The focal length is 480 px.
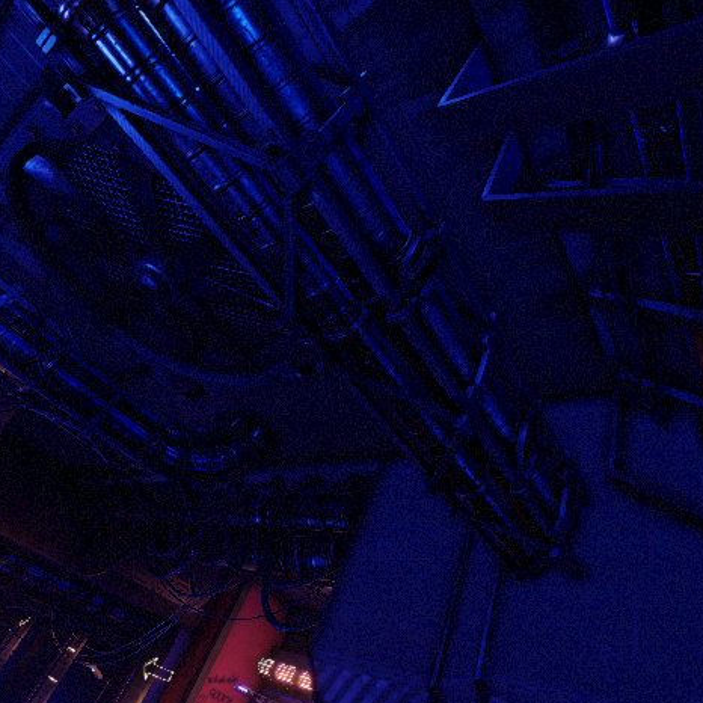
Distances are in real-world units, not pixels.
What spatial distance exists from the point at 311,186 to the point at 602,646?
5.80m

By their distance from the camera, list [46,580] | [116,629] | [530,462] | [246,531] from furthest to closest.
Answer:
[116,629] → [46,580] → [246,531] → [530,462]

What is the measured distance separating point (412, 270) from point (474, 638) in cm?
541

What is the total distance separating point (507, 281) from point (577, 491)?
3.11m

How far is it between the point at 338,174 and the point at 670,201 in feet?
7.28

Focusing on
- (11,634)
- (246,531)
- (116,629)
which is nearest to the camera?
(246,531)

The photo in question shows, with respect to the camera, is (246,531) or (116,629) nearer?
(246,531)

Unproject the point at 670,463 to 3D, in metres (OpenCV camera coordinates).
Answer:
(4.41, 1.55, 6.16)

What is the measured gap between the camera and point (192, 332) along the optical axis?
985cm

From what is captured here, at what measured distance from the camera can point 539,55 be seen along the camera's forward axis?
4590mm

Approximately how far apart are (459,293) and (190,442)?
7219 mm

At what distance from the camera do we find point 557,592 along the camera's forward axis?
584 centimetres

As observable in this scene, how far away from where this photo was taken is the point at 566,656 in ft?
17.3

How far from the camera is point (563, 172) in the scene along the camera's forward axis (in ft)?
16.8

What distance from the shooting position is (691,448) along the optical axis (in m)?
6.13

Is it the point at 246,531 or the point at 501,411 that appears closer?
the point at 501,411

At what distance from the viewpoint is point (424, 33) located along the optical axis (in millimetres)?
5194

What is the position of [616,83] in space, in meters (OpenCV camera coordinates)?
(1.42, -1.42, 2.55)

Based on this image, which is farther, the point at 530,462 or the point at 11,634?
the point at 11,634

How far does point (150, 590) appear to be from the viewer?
25.2 m

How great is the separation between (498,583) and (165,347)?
302 inches

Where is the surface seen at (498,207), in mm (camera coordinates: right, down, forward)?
(1240, -1186, 4014)

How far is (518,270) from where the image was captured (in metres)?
6.68
